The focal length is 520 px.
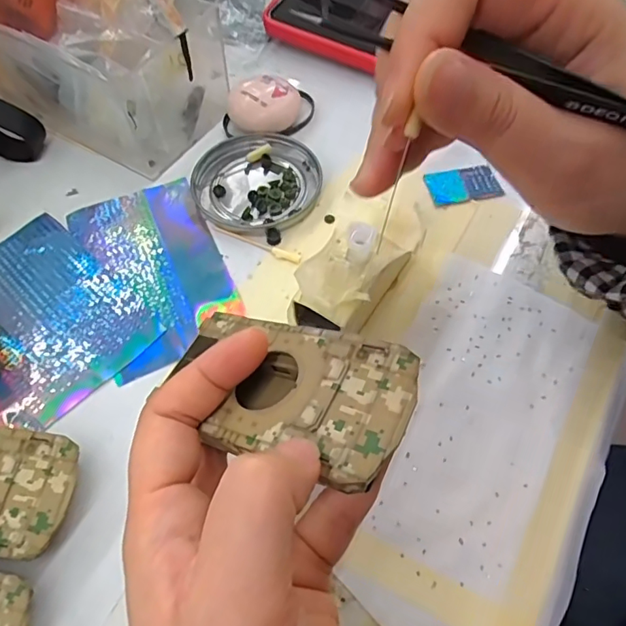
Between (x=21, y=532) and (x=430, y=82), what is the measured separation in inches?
8.71

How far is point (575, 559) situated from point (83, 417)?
23.2 cm

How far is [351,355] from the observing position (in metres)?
0.173

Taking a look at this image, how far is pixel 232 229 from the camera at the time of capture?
0.310 meters

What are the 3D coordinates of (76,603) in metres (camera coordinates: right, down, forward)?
(-0.097, 0.119, 0.213)

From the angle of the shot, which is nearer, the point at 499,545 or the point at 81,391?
the point at 499,545

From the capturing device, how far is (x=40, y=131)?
0.343 m

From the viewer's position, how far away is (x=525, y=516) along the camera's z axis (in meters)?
0.225

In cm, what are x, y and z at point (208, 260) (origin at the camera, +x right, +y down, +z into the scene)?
(-6.0, -3.0, 29.9)

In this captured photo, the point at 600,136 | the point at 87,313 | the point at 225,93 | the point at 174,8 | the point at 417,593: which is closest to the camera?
the point at 600,136

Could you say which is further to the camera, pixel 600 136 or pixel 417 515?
pixel 417 515

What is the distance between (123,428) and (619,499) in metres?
0.337

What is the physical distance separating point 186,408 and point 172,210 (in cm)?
18.2

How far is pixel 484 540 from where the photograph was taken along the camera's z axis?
0.724ft

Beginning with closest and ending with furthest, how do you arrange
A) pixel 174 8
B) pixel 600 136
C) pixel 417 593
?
pixel 600 136, pixel 417 593, pixel 174 8

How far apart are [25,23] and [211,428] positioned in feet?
1.288

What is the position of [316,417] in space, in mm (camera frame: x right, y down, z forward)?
(1, 33, 161)

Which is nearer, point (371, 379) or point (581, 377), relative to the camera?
point (371, 379)

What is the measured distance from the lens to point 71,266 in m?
0.299

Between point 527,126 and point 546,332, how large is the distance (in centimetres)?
15.4

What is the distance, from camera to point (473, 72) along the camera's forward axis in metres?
0.139

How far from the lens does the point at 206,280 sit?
29.2 cm

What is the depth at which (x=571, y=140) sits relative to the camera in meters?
0.148
